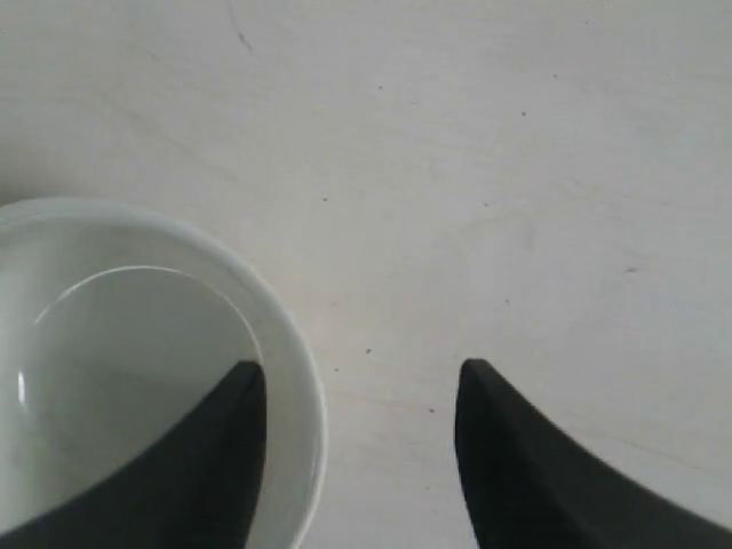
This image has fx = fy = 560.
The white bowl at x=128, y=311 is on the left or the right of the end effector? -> left
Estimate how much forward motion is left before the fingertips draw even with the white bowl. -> 76 mm
